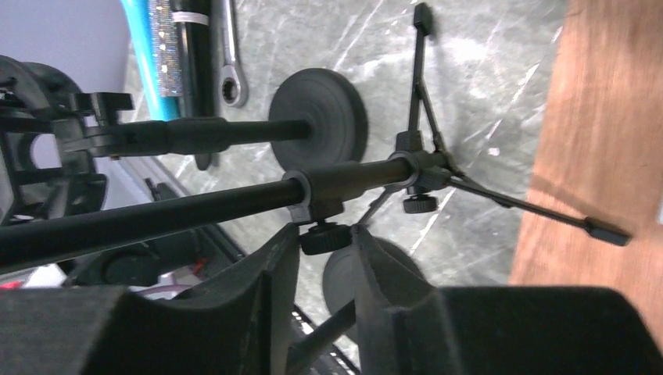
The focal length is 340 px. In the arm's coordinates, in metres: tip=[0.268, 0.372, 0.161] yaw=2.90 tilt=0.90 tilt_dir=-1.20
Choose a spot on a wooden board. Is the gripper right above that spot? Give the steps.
Wooden board: pixel (597, 177)
Where the gripper would land: (409, 196)
Error right in the picture: about 0.097 m
Error up in the picture: about 0.015 m
Picture right, in the arm's axes = (cos(yaw), sin(yaw)) = (cos(2.90), sin(2.90)) = (-0.971, 0.239)
Picture up, in the arm's axes = (-sin(yaw), cos(yaw)) = (-0.239, -0.971)
Move = error right * picture right + error up * picture up = 0.097 * (-0.971, 0.239) + 0.015 * (-0.239, -0.971) = (-0.098, 0.009) m
New position = tip + move = (0.268, 0.372) + (-0.098, 0.009) = (0.170, 0.381) m
Distance to move = sqrt((-0.098)^2 + 0.009^2) = 0.098 m
Lined up (within 0.02 m)? 0.098 >= 0.02, so no
